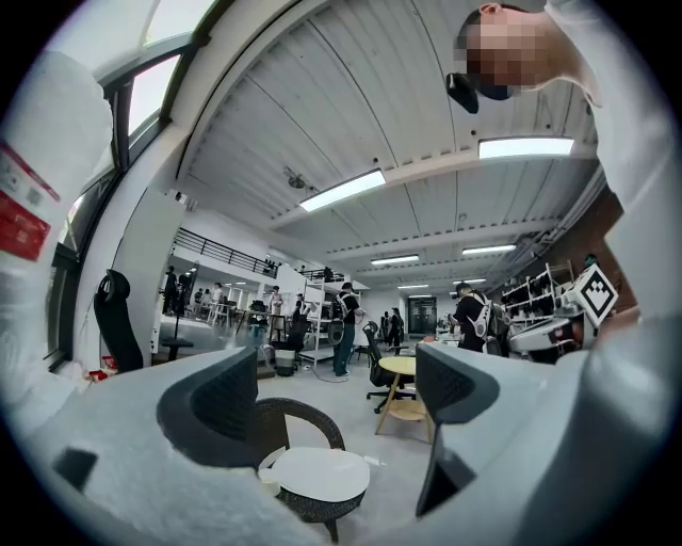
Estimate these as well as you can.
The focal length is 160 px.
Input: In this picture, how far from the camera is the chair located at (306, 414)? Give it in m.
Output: The chair located at (306, 414) sits about 0.64 m away.
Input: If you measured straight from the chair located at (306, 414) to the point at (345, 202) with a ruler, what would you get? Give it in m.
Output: I'd say 2.63 m.
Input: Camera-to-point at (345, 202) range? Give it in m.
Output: Estimated at 2.51 m.
